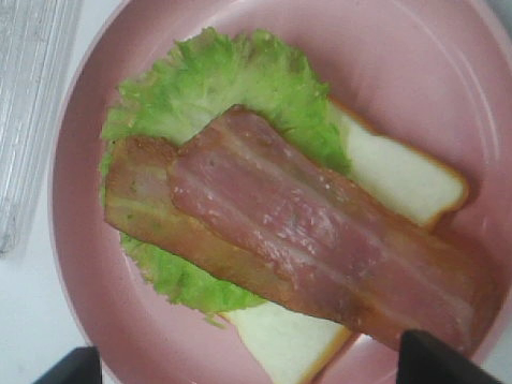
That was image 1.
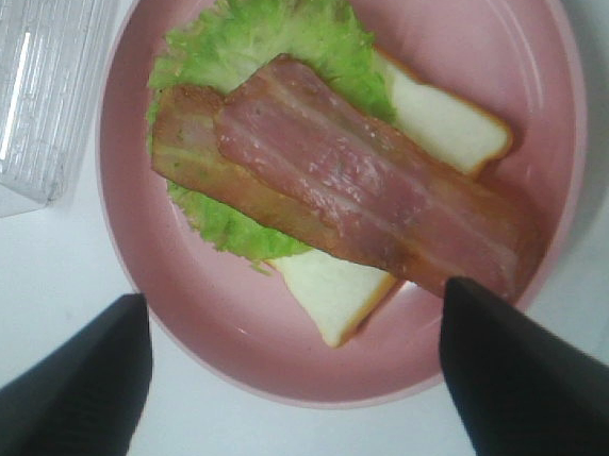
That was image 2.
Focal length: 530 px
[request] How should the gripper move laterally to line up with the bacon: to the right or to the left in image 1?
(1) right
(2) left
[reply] (1) right
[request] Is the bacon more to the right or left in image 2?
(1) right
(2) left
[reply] (1) right
